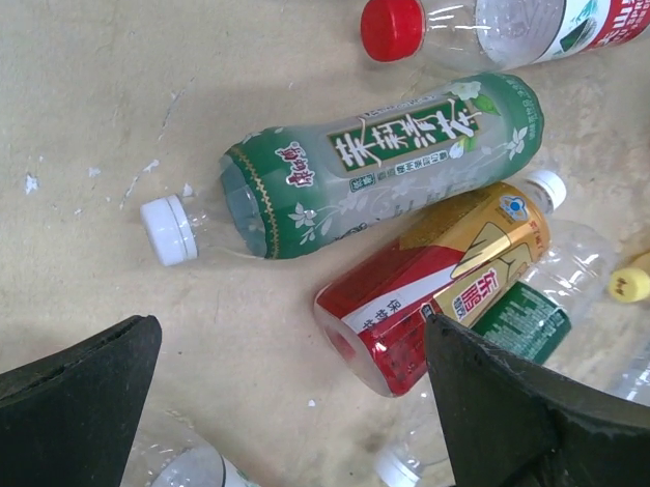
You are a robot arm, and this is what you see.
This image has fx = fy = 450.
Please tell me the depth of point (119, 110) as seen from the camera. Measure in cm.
~21.1 cm.
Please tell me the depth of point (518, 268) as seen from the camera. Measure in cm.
~26.9 cm.
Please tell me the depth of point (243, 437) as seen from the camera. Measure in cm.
~28.2 cm.
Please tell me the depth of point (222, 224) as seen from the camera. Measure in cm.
~24.6 cm.
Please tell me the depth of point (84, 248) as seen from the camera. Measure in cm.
~21.7 cm.
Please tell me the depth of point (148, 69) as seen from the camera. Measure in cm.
~21.3 cm.
